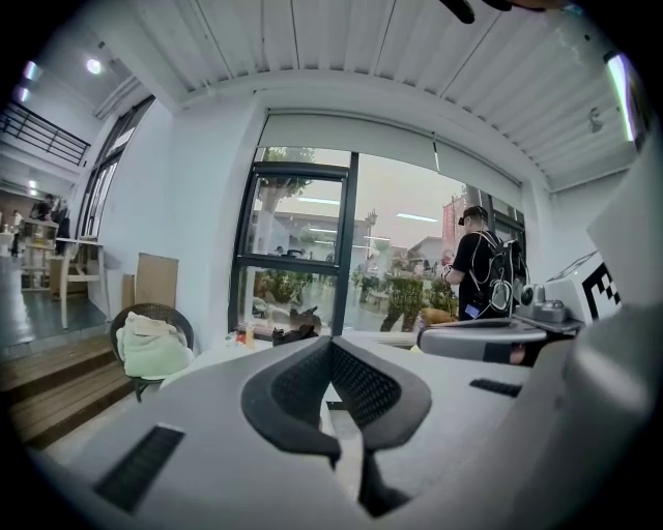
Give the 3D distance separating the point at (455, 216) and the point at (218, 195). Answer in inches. 82.9 inches.
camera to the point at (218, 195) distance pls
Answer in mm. 927 millimeters.
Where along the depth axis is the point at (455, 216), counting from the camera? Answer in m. 1.296 meters.
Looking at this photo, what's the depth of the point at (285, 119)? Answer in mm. 1185 millimeters.
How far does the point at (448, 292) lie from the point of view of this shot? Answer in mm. 1294 millimeters.
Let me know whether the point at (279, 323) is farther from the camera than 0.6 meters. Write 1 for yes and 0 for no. 1
